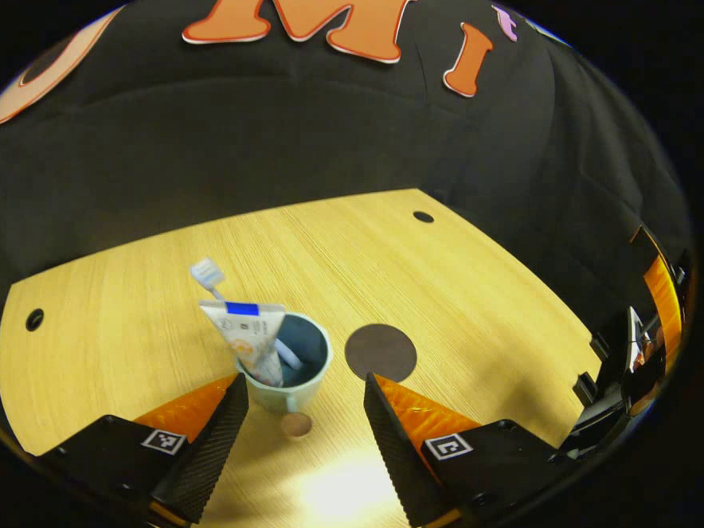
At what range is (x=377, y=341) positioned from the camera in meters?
0.338

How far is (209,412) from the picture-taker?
79 millimetres

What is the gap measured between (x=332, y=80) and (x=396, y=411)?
52.3 cm

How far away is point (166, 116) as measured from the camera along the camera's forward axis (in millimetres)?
249

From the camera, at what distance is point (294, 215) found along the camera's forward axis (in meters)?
0.539

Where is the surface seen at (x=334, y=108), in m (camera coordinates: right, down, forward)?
(-0.021, -0.339, 0.405)

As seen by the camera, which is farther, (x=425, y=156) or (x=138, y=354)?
(x=425, y=156)

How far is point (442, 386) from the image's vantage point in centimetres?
29.7

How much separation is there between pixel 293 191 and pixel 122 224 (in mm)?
373

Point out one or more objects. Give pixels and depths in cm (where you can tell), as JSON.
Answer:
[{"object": "pale blue-green cup", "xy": [287, 370]}, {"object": "wooden desktop", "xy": [122, 330], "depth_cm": 26.1}, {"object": "toothbrush", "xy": [209, 275]}, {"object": "white toothpaste tube", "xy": [249, 334]}, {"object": "dark round coaster", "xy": [381, 351], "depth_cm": 32.6}]

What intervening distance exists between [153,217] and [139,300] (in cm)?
18.9

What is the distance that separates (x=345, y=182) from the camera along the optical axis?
58.3 centimetres

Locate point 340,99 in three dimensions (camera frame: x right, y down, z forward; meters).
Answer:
(-0.007, -0.358, 0.395)

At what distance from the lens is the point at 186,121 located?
27.8cm

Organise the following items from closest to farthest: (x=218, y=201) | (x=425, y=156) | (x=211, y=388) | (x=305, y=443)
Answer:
1. (x=211, y=388)
2. (x=305, y=443)
3. (x=218, y=201)
4. (x=425, y=156)

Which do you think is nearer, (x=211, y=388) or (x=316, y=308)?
(x=211, y=388)

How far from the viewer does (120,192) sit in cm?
28.6

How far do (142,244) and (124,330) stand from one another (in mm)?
215
